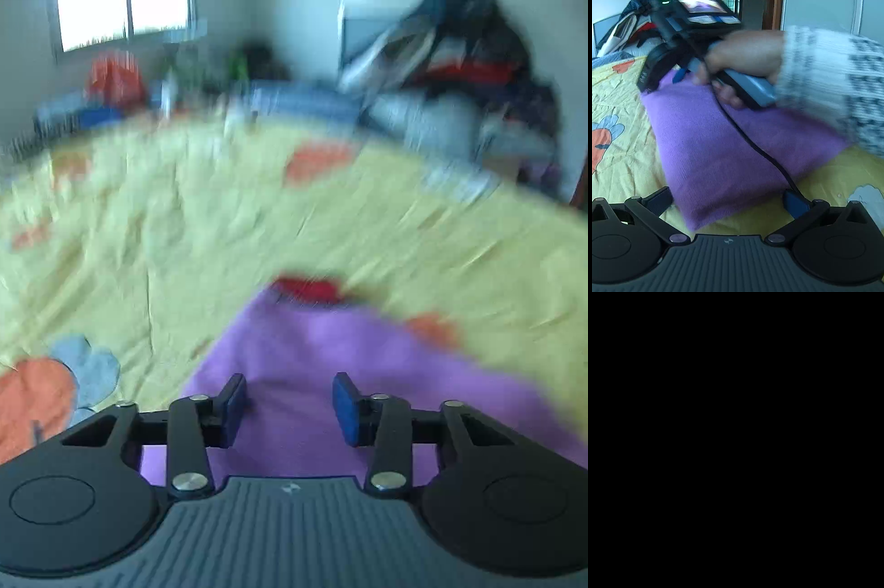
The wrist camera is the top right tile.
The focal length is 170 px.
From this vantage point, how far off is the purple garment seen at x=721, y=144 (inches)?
about 6.0 in

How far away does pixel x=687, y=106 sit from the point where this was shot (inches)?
about 7.1 in

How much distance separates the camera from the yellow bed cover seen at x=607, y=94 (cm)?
about 28.3 cm

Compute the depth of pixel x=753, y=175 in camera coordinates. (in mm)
about 143 mm

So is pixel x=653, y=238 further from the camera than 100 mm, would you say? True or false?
false

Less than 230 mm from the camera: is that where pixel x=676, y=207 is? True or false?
true

